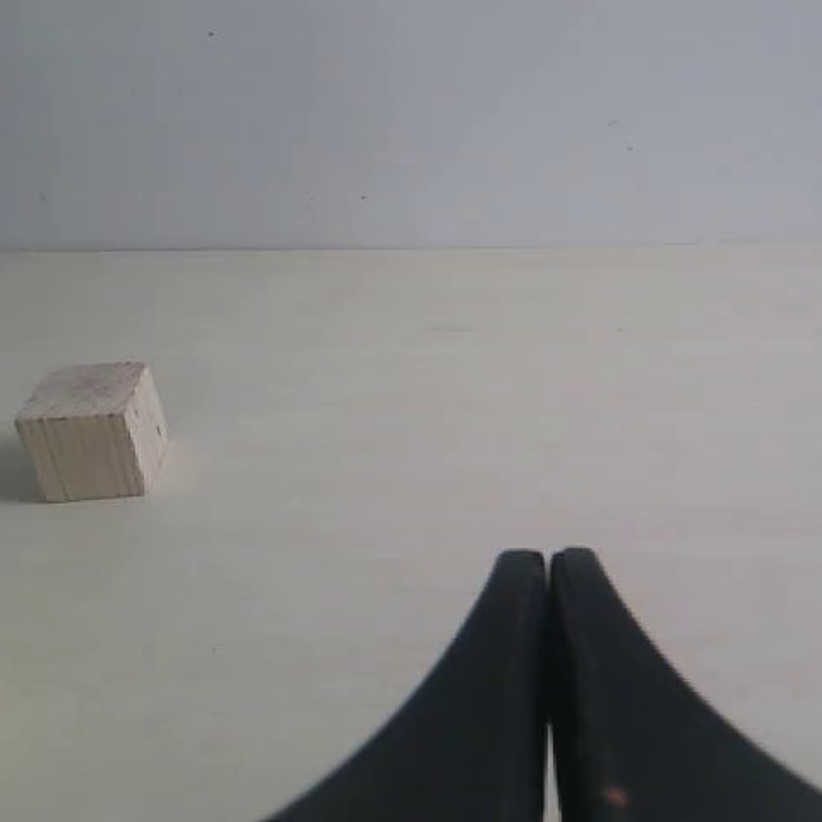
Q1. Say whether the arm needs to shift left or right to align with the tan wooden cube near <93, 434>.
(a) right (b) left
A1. (b) left

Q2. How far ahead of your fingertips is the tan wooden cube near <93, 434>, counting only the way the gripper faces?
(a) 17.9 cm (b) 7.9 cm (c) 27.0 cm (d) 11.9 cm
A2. (c) 27.0 cm

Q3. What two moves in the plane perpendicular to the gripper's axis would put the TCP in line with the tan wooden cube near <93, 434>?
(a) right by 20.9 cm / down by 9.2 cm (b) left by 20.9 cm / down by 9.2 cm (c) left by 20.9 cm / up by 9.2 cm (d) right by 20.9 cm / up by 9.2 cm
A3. (b) left by 20.9 cm / down by 9.2 cm

